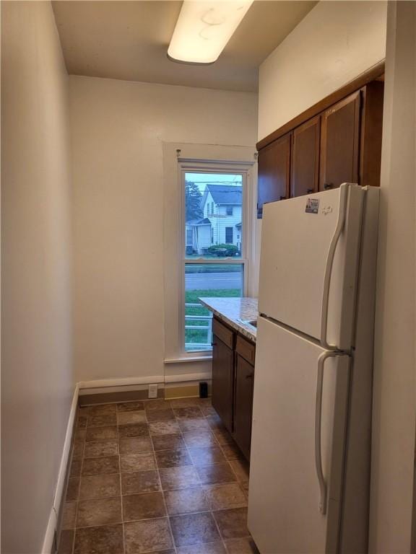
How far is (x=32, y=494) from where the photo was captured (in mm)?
1420

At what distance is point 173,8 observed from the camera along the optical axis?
2.35 m

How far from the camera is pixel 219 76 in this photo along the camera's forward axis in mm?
3398

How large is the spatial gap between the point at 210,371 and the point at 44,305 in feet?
7.91

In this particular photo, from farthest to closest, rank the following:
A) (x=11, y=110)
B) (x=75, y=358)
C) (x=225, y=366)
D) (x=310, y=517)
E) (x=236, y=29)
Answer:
(x=75, y=358) → (x=225, y=366) → (x=236, y=29) → (x=310, y=517) → (x=11, y=110)

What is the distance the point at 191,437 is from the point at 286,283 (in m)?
1.92

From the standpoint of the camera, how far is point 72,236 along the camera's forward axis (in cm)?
343

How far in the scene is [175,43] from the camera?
8.41 feet

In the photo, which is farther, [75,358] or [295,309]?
[75,358]

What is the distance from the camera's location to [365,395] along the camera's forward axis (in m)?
1.39

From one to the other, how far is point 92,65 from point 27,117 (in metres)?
2.02

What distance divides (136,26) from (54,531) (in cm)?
278

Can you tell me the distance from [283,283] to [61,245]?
1.53 m

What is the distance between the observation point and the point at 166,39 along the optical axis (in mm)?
2744

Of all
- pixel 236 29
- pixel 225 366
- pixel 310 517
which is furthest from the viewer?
pixel 225 366

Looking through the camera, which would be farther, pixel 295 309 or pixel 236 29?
pixel 236 29

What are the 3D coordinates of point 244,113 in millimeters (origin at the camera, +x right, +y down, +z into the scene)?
(333, -1494, 3811)

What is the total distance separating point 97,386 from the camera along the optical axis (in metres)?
3.68

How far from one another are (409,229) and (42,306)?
55.7 inches

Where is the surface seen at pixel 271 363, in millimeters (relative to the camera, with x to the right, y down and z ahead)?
(276, 372, 1800)

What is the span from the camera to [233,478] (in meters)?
2.60

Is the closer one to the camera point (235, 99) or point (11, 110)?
point (11, 110)

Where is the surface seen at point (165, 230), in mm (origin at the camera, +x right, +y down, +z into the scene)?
(-384, -416, 3725)
